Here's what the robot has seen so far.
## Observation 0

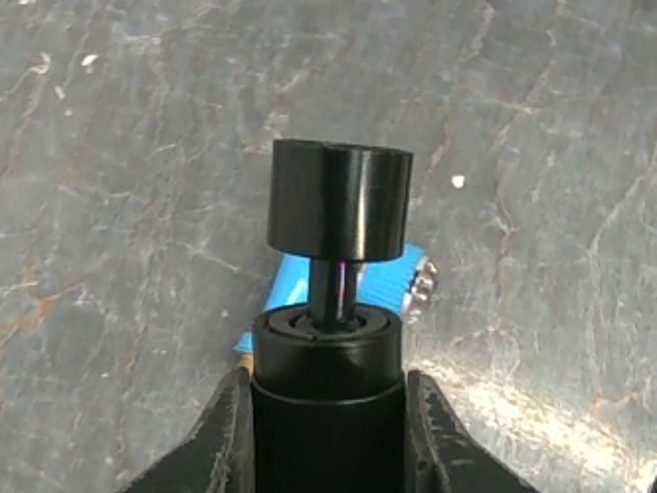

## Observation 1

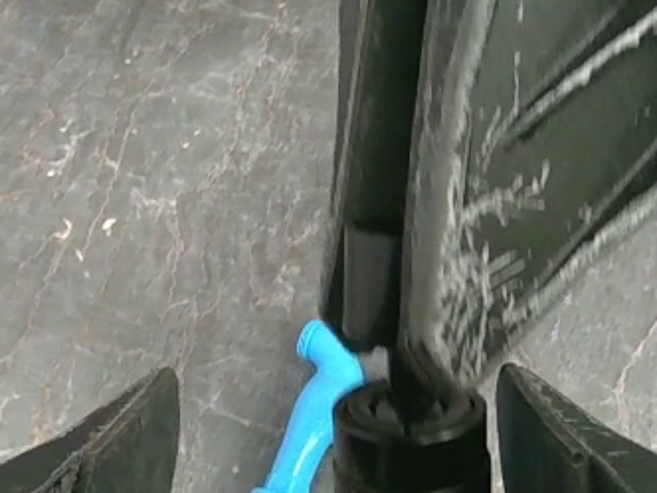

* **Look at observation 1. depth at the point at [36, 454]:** 4.0 inches.
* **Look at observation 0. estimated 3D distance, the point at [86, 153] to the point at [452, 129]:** 7.4 inches.
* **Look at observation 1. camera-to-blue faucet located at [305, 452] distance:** 13.3 inches.
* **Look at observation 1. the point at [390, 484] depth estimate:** 4.7 inches.
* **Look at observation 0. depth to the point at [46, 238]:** 15.1 inches.
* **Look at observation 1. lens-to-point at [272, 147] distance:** 17.6 inches.
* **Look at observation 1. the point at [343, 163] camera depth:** 5.3 inches.
